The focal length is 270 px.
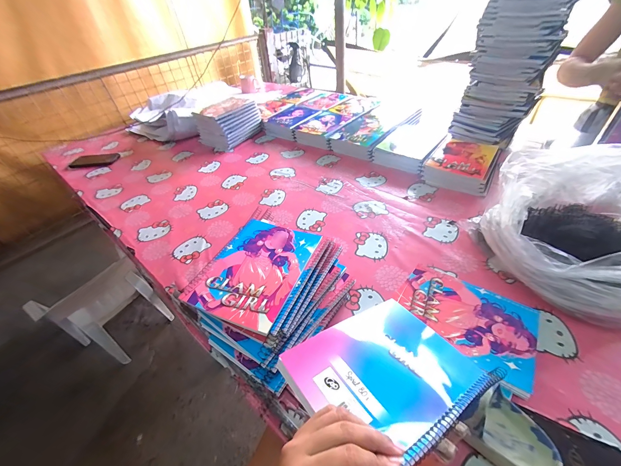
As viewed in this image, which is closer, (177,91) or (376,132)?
(376,132)

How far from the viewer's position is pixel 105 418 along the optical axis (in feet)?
4.110

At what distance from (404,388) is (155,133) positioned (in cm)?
140.2

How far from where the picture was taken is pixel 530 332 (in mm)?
415

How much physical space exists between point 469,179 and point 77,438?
1.891 m

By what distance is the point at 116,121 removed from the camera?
136.1cm

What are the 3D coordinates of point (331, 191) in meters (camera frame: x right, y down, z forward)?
(0.059, -0.118, 0.769)

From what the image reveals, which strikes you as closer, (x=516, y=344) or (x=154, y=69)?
(x=516, y=344)

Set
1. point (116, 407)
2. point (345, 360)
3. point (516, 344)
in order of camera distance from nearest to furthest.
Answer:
point (345, 360), point (516, 344), point (116, 407)

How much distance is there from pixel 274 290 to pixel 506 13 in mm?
933

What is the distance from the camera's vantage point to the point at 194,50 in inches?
60.93

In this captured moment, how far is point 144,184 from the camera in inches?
34.75

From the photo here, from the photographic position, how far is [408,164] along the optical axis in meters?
0.794

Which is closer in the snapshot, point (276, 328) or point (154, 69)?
point (276, 328)

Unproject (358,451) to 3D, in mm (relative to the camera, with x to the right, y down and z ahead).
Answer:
(35, 160, 197)

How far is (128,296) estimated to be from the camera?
1221mm

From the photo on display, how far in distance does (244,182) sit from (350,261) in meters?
0.457

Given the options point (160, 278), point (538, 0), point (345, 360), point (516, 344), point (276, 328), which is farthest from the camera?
point (538, 0)

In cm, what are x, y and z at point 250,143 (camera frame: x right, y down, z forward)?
(-23.4, -34.8, 104.5)

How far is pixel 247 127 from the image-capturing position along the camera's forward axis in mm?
1054

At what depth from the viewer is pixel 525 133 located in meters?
1.454

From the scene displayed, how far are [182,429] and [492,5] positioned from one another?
1839 mm

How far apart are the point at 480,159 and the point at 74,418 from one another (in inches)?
77.47
